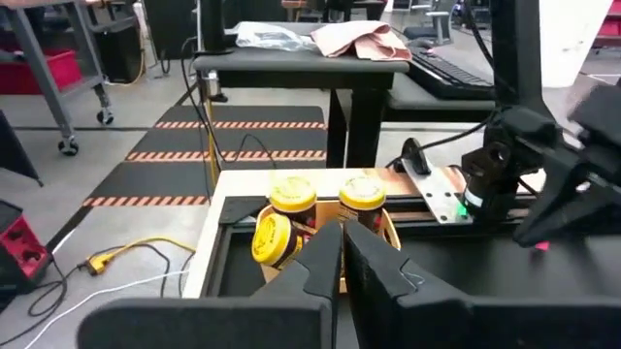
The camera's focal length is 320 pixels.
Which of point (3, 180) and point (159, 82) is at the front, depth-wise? point (3, 180)
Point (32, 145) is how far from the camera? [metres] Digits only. 2.35
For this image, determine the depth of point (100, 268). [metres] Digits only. 1.40
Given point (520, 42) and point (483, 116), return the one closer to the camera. point (520, 42)
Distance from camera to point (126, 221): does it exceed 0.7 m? Yep.
